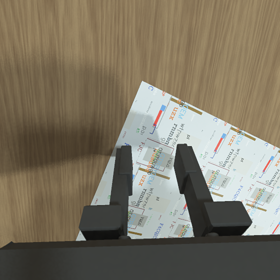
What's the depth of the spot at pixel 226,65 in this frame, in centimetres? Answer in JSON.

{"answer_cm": 13.6}

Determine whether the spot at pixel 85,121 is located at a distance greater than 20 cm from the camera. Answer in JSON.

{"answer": false}

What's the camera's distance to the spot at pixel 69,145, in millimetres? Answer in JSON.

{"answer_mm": 129}

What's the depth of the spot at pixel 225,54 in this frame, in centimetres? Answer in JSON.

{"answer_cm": 13.3}

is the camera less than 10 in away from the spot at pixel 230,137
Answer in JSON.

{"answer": true}

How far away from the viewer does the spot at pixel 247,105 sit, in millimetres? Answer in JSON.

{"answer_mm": 149}

